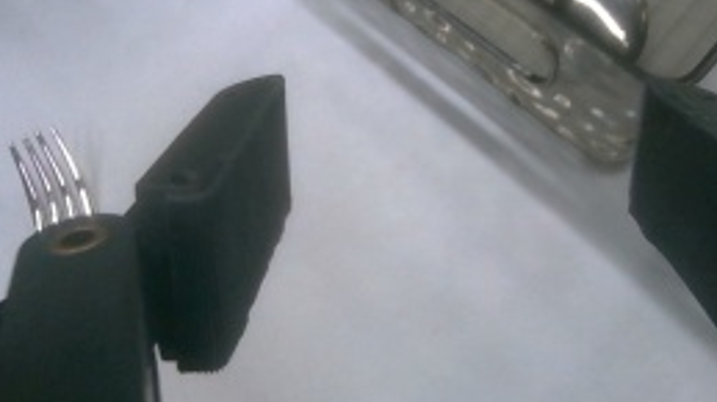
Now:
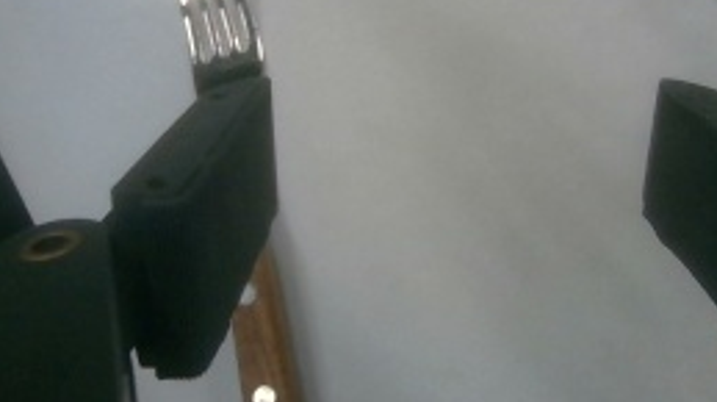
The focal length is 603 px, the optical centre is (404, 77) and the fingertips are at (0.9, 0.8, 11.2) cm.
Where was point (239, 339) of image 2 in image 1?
out of view
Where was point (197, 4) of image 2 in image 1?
[45, 196]
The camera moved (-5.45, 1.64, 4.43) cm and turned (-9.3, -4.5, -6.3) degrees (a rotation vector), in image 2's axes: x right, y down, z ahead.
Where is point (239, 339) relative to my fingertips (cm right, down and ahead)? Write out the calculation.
Match in image 1: out of view, so can't triangulate
Depth: about 16.1 cm
Right of the camera = (x - centre x) * depth / focal length = (239 - 404) * 16.1 / 603 = -4.4 cm
Down from the camera = (y - centre y) * depth / focal length = (339 - 77) * 16.1 / 603 = 7.0 cm
From the fingertips = (right, down, depth) - fingertips = (-4.4, 7.0, 16.1) - (0.9, 0.8, 11.2) = (-5.3, 6.2, 4.9) cm
Between the fingers? no
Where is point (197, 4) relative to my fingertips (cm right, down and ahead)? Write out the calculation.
Match in image 1: (45, 196)
Lens distortion: small
Without the rotation = (45, 196) rotated by (9.3, 4.5, 6.3) degrees = (106, 59)
Disparity in x = 106 - 197 = -91 px
Pixels from centre = 106 - 404 = -298 px
Depth = (focal length * move right - pixels from centre * move ahead) / disparity = (603 * (-5.45) - (-298) * 4.43) / (-91) = (-3286.35 - (-1320.14)) / (-91) = -1966.21 / (-91) = 21.6 cm
Right of the camera = (x - centre x) * depth / focal length = (197 - 404) * 21.6 / 603 = -7.4 cm
Down from the camera = (y - centre y) * depth / focal length = (4 - 77) * 21.6 / 603 = -2.6 cm
From the fingertips = (right, down, depth) - fingertips = (-7.4, -2.6, 21.6) - (0.9, 0.8, 11.2) = (-8.3, -3.4, 10.4) cm
Between the fingers? no
